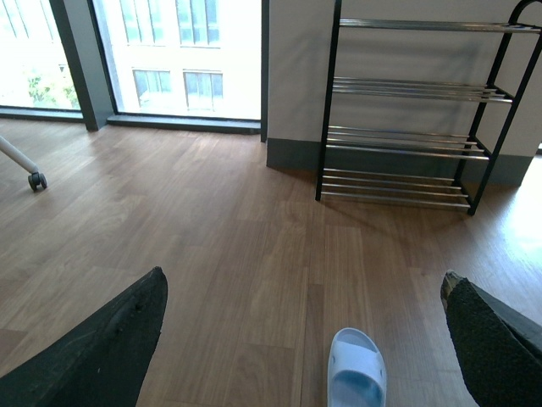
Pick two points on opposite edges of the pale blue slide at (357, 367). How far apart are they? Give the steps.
Real size ≈ 9.7 cm
Opposite edges: (328, 367), (384, 367)
Apparent size = 384 - 328 = 56 px
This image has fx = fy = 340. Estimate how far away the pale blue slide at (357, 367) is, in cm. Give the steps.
Depth = focal length · real size / apparent size = 340 · 9.7 / 56 = 58.9 cm
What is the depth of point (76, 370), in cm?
6.2
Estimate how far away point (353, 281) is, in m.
0.772
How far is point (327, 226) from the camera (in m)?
0.948
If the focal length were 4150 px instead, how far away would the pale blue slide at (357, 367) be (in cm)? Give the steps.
Depth = focal length · real size / apparent size = 4150 · 9.7 / 56 = 718.8 cm
